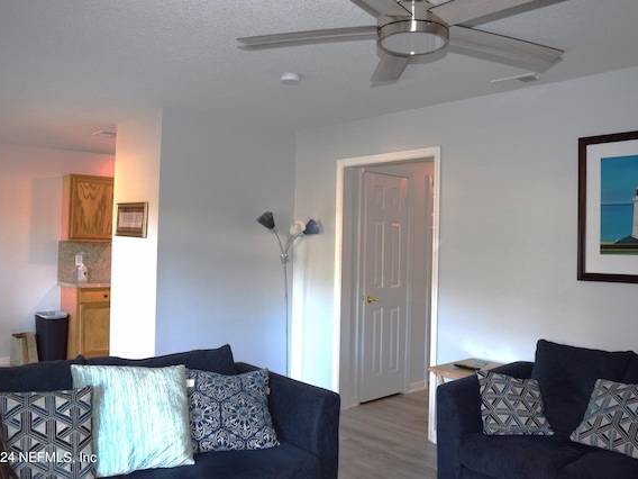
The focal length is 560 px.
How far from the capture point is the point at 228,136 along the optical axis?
5.02 m

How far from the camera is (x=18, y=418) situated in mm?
2215

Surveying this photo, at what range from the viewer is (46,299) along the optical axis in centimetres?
672

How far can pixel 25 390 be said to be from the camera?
7.88 ft

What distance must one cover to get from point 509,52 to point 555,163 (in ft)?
5.57

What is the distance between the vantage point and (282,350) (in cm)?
545

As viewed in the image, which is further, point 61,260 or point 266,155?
point 61,260

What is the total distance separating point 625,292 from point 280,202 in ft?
10.3

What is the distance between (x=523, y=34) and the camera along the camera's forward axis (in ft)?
9.16

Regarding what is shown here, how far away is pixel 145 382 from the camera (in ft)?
8.38

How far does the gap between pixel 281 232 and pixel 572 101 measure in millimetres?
2890

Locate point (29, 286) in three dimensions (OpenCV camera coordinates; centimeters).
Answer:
(-339, 55, 662)

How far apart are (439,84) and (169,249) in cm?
251

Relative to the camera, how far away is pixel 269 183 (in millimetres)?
5331

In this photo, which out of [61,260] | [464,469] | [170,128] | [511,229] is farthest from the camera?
[61,260]

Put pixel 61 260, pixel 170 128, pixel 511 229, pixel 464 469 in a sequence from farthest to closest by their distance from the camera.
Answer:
pixel 61 260 → pixel 170 128 → pixel 511 229 → pixel 464 469

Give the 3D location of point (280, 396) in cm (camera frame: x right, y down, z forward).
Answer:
(-20, 82, 291)

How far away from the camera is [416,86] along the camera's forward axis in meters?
3.75

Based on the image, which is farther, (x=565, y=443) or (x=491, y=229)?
(x=491, y=229)

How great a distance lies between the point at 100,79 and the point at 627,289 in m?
3.62

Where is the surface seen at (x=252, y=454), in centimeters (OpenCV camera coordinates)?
(-31, 99, 257)

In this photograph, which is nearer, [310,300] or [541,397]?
[541,397]

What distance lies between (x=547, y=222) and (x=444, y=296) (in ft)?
3.18
